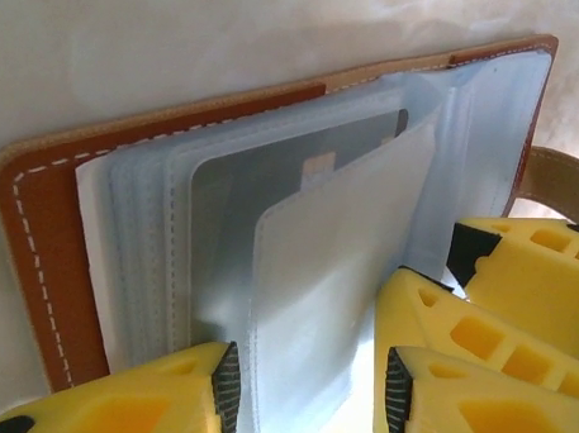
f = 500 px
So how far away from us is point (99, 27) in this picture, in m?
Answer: approximately 0.07m
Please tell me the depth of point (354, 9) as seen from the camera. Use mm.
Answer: approximately 97mm
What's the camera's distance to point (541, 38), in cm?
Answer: approximately 15cm
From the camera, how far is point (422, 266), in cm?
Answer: approximately 14cm
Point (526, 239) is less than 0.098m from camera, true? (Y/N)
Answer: N
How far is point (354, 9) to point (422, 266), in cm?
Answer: approximately 8cm
